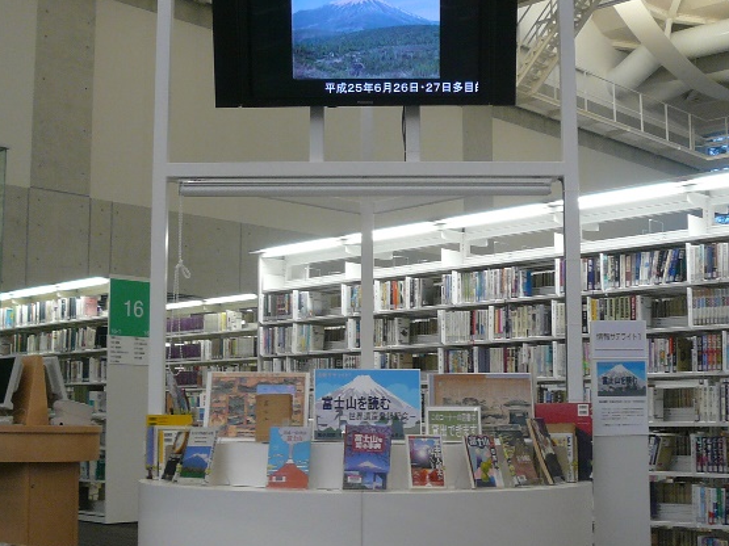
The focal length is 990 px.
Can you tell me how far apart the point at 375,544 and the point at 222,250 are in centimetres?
912

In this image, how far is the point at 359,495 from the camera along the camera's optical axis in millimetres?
3878

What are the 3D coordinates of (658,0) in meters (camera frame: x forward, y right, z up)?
(15.83, 4.58, 4.23)

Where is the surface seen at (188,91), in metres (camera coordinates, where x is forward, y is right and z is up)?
(12.37, -2.18, 2.24)

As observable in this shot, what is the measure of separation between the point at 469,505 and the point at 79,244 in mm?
8310

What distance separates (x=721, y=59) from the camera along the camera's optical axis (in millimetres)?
16860

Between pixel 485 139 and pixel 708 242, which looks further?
pixel 485 139

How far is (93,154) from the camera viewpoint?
37.8 ft

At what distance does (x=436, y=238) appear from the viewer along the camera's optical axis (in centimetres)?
941

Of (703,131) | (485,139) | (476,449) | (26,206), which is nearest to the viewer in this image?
(476,449)

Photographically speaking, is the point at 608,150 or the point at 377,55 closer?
the point at 377,55

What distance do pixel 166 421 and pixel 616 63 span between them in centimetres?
1425

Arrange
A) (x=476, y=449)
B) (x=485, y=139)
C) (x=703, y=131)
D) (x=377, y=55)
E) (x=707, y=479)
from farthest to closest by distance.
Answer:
(x=703, y=131) > (x=485, y=139) > (x=707, y=479) > (x=377, y=55) > (x=476, y=449)

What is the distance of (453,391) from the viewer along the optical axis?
186 inches

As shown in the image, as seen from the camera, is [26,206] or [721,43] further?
[721,43]

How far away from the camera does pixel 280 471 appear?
159 inches

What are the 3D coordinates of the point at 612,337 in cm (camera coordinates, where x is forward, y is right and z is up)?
(490, 122, -32)

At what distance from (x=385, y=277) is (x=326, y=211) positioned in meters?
4.77

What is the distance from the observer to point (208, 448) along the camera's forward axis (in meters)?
4.22

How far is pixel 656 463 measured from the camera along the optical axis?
24.7ft

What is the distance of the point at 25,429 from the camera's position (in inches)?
207

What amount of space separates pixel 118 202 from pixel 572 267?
8.02 m

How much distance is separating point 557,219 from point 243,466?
197 inches
